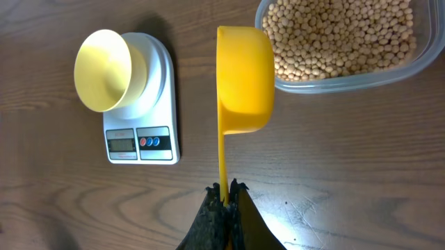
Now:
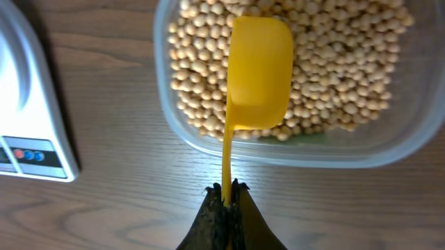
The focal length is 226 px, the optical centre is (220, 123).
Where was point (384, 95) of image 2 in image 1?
[413, 39]
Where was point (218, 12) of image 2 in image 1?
[290, 7]
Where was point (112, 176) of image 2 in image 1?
[205, 158]
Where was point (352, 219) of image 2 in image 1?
[431, 179]
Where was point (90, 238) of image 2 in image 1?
[176, 226]
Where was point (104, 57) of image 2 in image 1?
[210, 67]
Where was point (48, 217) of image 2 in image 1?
[146, 206]
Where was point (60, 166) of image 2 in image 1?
[170, 148]
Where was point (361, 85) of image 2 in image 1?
[394, 39]
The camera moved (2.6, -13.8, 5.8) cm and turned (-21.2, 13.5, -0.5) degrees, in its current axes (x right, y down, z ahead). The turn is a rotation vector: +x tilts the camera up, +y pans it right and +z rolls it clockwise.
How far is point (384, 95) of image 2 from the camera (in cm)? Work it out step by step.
Match in image 1: (413, 39)
Lens distortion: small
With the camera's turn undone = (413, 39) rotated by (21.2, -13.5, 0.5) degrees = (365, -49)
Parallax in y = -49 - 95 = -144 px
Pixels from centre = -49 - 123 = -172 px
Depth = (focal length * move down - pixels from centre * move ahead) / parallax = (226 * (-13.8) - (-172) * 5.8) / (-144) = (-3118.8 - (-997.6)) / (-144) = -2121.2 / (-144) = 14.7 cm
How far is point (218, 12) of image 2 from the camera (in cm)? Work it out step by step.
Match in image 1: (290, 7)
Lens distortion: small
With the camera's turn undone = (290, 7) rotated by (21.2, -13.5, 0.5) degrees = (249, -119)
Parallax in y = -119 - 12 = -131 px
Pixels from centre = -119 - 123 = -242 px
Depth = (focal length * move down - pixels from centre * move ahead) / parallax = (226 * (-13.8) - (-242) * 5.8) / (-131) = (-3118.8 - (-1403.6)) / (-131) = -1715.2 / (-131) = 13.1 cm
